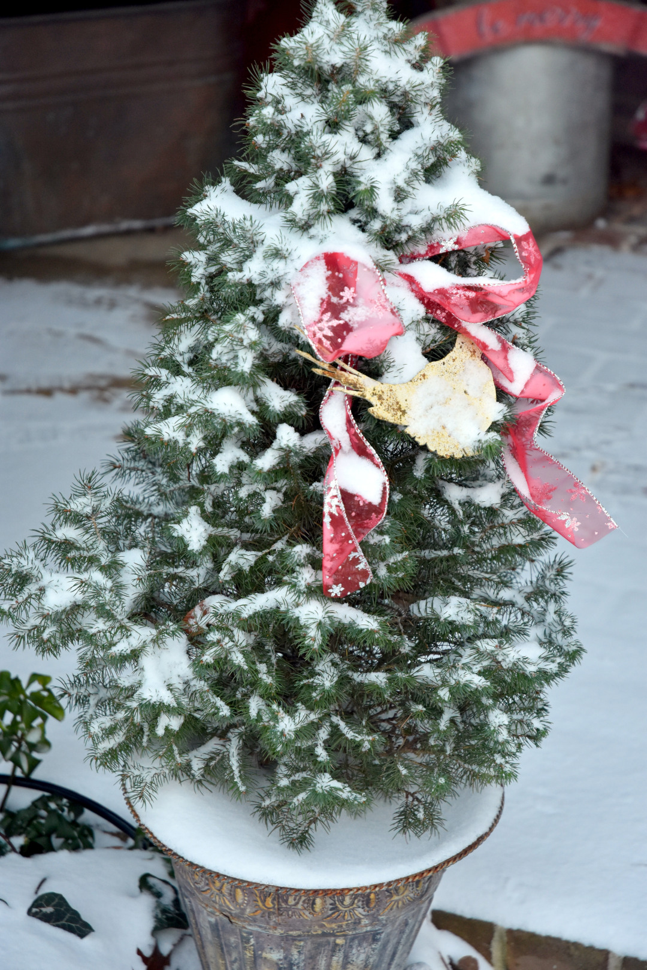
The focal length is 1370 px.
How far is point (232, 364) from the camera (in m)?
1.14
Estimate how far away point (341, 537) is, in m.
1.13
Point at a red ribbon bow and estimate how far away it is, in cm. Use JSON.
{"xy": [368, 333], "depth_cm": 110.8}
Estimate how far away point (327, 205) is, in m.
1.12
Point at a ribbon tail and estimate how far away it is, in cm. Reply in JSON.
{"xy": [522, 441], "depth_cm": 120.9}
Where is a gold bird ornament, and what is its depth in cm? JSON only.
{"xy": [431, 398], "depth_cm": 114.4}
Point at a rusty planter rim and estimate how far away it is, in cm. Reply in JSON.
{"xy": [330, 890], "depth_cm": 119.7}
